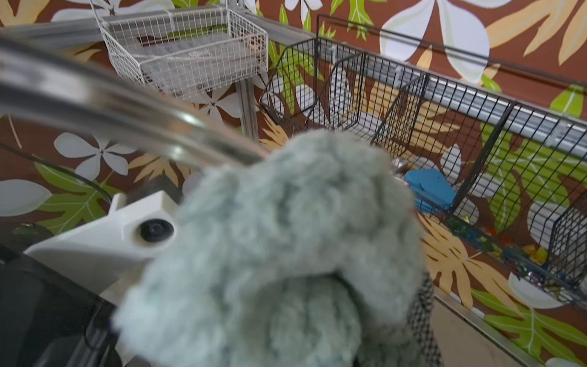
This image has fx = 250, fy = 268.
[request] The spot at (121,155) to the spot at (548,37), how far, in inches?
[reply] Approximately 31.0 inches.
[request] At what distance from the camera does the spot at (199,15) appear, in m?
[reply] Approximately 0.572 meters.
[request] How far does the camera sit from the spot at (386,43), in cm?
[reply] Approximately 39.8 centimeters.
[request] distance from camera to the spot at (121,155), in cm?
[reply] Approximately 62.8 centimeters.
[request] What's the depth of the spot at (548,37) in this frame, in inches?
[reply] Approximately 10.0 inches.
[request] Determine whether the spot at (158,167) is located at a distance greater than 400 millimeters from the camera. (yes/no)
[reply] Yes.
